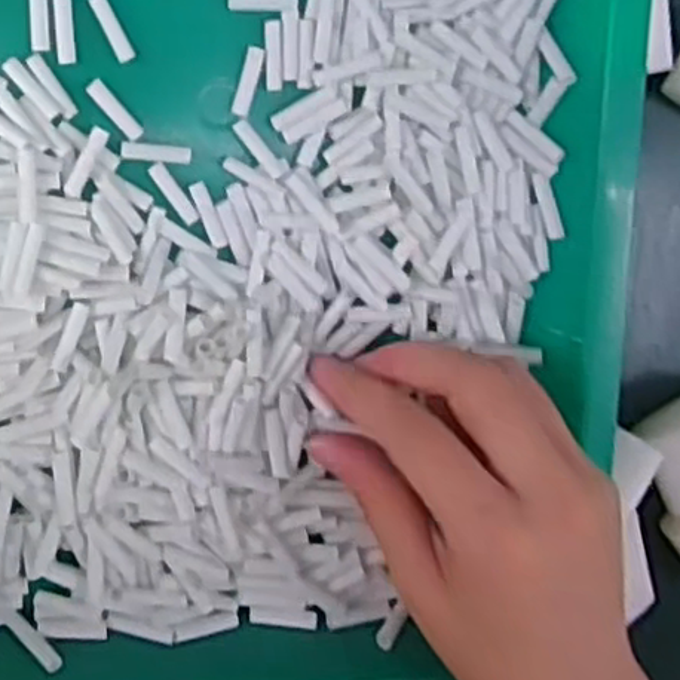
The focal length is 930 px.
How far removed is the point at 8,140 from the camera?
0.265m

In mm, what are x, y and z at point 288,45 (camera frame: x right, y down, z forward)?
(-16, -95, 293)

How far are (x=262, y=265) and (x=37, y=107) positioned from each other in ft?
0.289

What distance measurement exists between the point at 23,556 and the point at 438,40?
0.218m

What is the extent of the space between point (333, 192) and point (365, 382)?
2.43 inches

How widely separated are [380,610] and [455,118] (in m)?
0.168

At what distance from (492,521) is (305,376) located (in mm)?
73

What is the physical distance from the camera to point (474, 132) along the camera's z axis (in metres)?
0.314

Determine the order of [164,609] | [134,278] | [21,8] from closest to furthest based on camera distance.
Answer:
1. [21,8]
2. [134,278]
3. [164,609]

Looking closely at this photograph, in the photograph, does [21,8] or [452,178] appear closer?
[21,8]

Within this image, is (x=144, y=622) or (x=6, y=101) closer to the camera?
(x=6, y=101)

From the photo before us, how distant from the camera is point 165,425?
0.301 meters

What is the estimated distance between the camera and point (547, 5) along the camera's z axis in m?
0.311

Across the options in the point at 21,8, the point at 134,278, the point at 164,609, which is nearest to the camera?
the point at 21,8

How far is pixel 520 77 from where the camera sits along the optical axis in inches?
12.53

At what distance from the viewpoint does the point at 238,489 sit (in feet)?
1.045

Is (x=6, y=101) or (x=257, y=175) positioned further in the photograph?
(x=257, y=175)

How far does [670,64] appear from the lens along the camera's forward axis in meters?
0.331

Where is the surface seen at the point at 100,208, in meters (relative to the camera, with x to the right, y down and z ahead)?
(-0.075, -0.041, 0.282)

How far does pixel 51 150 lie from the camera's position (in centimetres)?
27.2

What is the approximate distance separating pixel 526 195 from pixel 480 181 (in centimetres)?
1.7

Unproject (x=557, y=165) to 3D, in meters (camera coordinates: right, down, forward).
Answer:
(0.070, -0.059, 0.319)

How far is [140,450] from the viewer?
0.988ft
